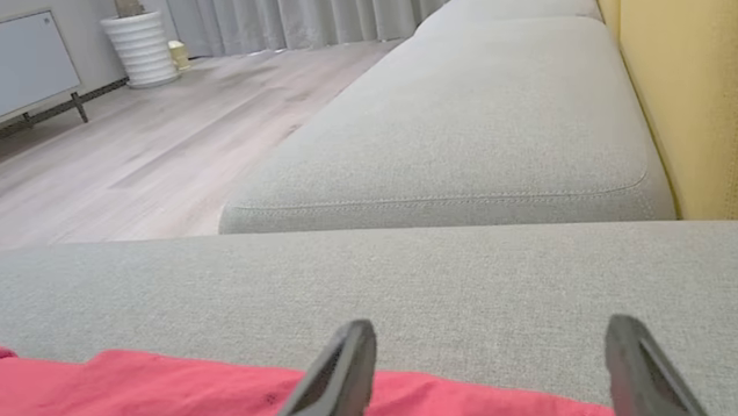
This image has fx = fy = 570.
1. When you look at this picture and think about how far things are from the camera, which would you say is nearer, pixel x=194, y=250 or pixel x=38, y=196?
Pixel x=194, y=250
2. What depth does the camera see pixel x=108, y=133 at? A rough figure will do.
Roughly 2.8 metres
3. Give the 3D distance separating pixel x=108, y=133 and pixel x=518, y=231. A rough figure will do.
Roughly 2.6 metres
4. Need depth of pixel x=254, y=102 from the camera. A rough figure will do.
Roughly 2.8 metres
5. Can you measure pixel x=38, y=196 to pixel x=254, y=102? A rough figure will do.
Roughly 1.0 metres
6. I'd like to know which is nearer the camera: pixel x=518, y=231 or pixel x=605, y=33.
Pixel x=518, y=231
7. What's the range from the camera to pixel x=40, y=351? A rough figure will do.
Roughly 0.4 metres
